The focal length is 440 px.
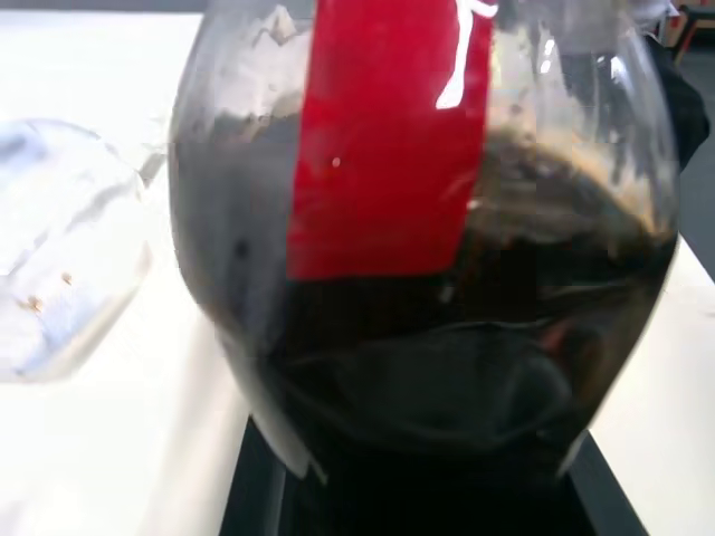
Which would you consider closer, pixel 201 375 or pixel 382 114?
pixel 382 114

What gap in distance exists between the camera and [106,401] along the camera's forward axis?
0.486ft

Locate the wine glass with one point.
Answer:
[63, 257]

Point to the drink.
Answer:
[447, 370]

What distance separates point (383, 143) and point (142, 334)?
0.126 meters

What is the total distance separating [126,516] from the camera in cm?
12.0

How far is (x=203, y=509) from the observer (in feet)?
0.400

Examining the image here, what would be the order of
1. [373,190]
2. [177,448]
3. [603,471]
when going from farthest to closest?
[177,448], [373,190], [603,471]

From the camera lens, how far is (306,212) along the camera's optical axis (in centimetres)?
9.9

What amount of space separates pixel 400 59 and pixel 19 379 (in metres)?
0.164

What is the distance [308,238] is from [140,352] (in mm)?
102

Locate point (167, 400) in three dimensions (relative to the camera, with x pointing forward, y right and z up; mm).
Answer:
(149, -65, -45)

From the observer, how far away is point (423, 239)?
0.099 m

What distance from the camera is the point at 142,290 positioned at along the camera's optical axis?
0.186 m

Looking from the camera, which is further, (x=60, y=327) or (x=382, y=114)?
(x=60, y=327)

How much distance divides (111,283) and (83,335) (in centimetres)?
2.4

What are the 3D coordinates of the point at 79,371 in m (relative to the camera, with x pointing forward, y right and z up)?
(0.156, -0.100, -0.037)

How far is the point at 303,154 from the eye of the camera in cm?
9.9

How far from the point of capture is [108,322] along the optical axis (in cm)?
17.3
